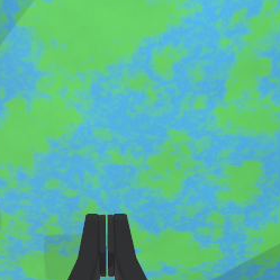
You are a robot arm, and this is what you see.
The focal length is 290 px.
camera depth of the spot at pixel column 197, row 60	0.18 m
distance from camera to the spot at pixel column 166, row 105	0.19 m
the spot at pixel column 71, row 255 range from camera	0.26 m
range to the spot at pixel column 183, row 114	0.20 m
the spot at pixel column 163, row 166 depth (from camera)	0.22 m
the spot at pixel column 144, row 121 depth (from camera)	0.20 m
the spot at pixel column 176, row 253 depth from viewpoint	0.27 m
